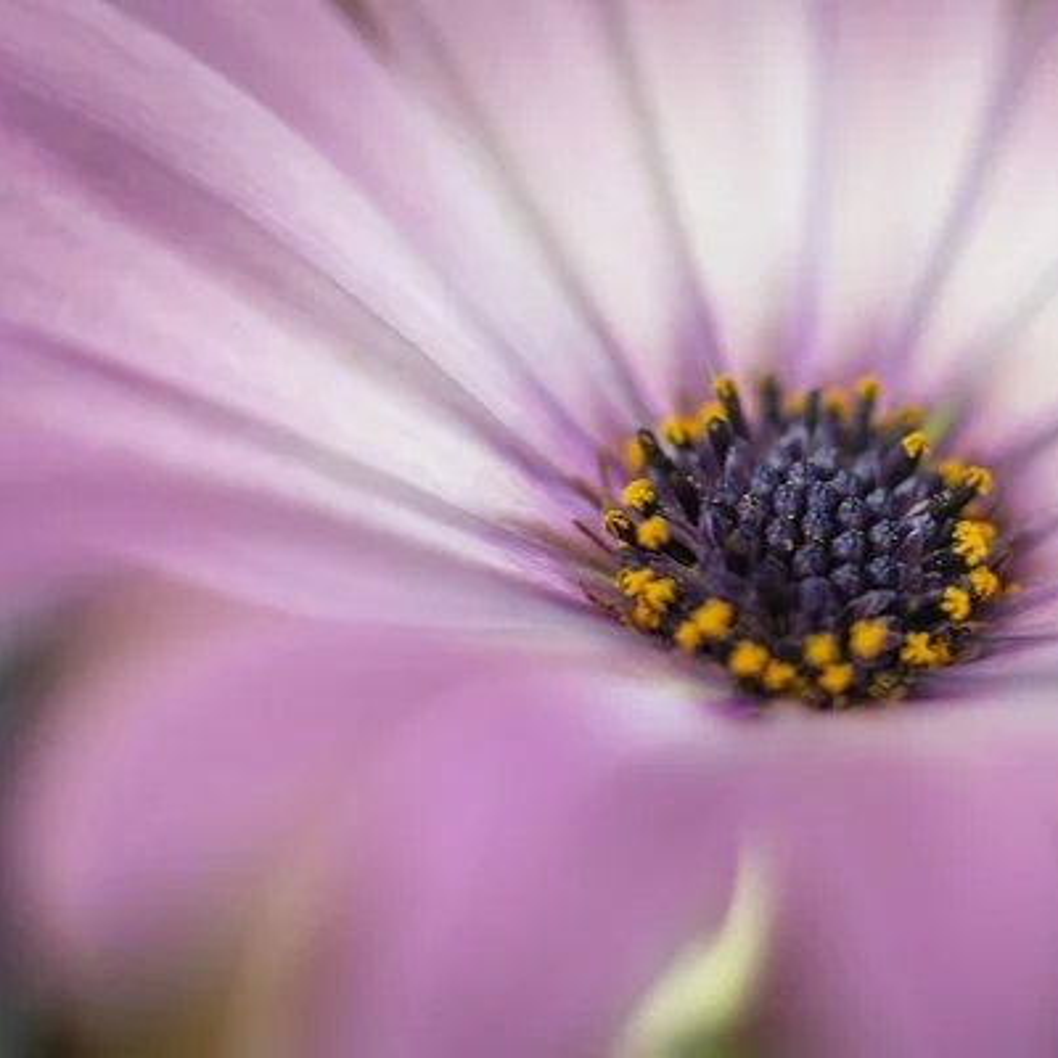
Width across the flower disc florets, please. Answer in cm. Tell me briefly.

Around 1.3 cm, I'd say.

